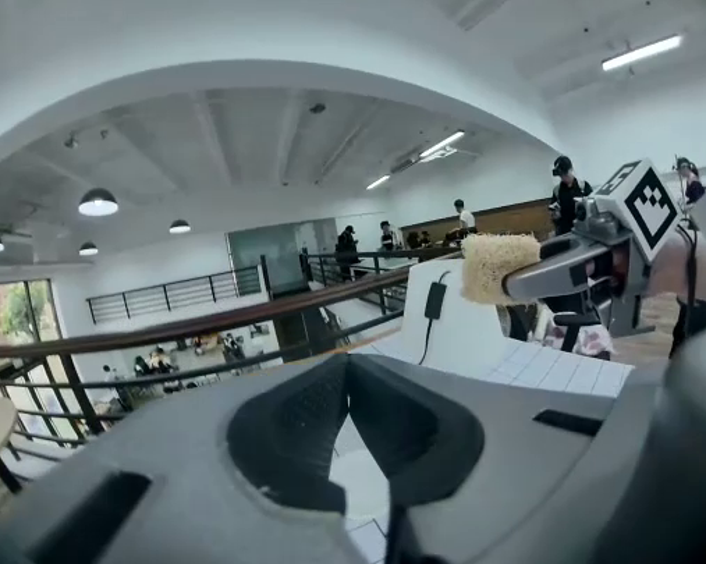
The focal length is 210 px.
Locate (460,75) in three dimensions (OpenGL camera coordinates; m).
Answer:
(0.980, 1.757, -1.195)

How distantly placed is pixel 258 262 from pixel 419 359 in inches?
280.06

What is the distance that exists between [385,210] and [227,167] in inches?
228.19

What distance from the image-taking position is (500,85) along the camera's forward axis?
1491mm

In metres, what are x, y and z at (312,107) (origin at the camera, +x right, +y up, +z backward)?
(-0.485, 2.105, -1.995)

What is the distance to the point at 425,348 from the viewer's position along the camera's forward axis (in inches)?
14.64

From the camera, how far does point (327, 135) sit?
3.855 meters

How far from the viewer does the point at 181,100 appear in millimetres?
1826

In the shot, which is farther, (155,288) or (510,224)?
(155,288)

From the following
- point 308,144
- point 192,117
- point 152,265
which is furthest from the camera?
point 152,265

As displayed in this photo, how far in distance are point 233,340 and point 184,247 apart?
3680mm

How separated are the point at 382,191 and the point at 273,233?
14.501 ft

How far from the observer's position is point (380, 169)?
6114 millimetres

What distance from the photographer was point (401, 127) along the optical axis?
374.8 centimetres

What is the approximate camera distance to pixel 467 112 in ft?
4.491

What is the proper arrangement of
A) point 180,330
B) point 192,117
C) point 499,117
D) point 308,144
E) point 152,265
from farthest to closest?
point 152,265 → point 308,144 → point 192,117 → point 499,117 → point 180,330

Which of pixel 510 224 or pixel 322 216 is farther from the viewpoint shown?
pixel 322 216

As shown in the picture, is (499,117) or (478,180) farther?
(478,180)

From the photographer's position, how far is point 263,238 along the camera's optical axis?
258.69 inches

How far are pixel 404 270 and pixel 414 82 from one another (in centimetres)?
127.5

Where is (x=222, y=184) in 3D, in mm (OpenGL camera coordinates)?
(-4001, 2869, -5259)

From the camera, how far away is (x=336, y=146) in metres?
4.448

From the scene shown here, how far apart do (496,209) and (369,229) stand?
4223 mm
